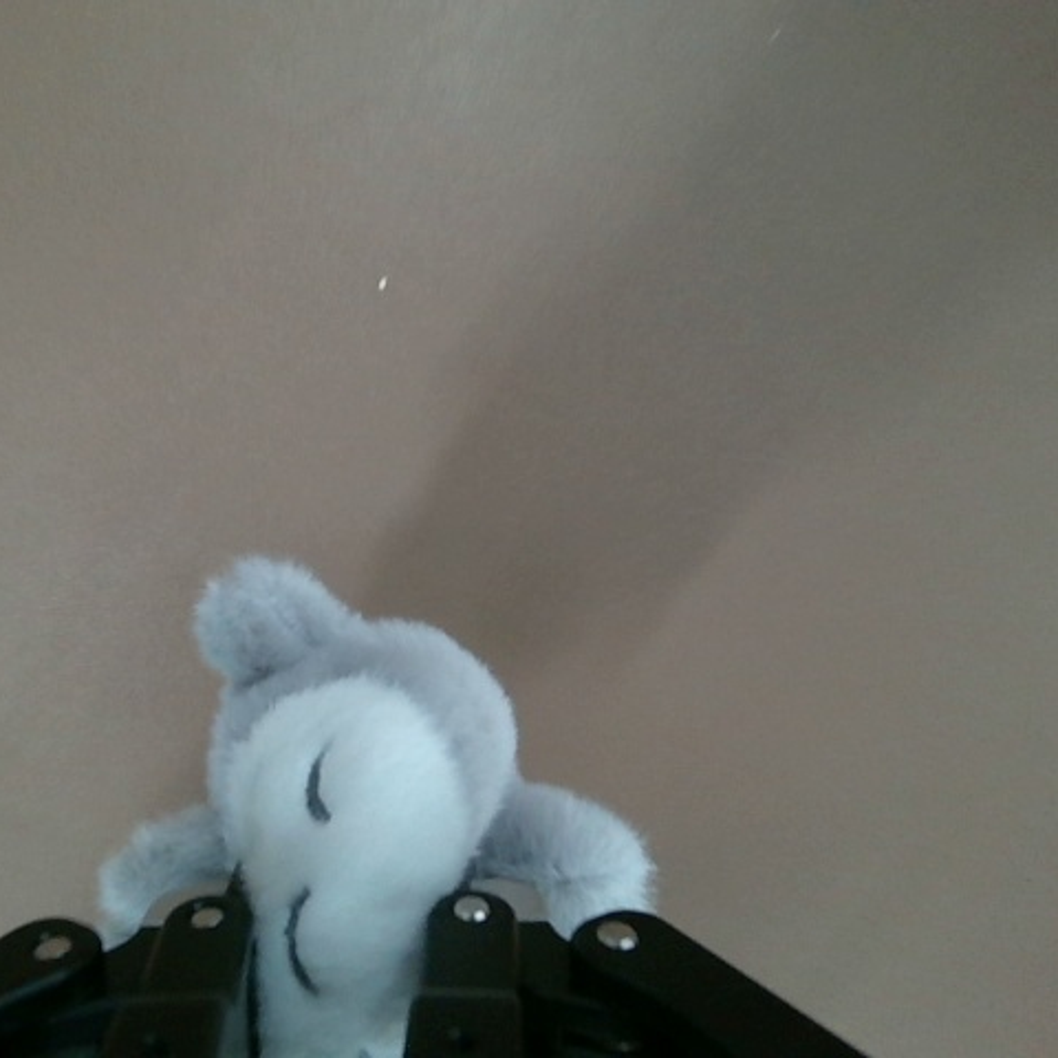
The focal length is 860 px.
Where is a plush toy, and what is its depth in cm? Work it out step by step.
Location: (369, 792)
Endpoints: (258, 994), (484, 668)
Size in the image = sqrt((484 - 258)**2 + (994 - 668)**2) = 397 px
Actual size ~ 5.8 cm
Depth = focal length * actual size / size in the image = 860 * 5.8 / 397 = 12.6 cm
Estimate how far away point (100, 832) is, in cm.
28.9
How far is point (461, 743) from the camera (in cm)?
12.6
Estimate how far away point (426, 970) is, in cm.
10.2
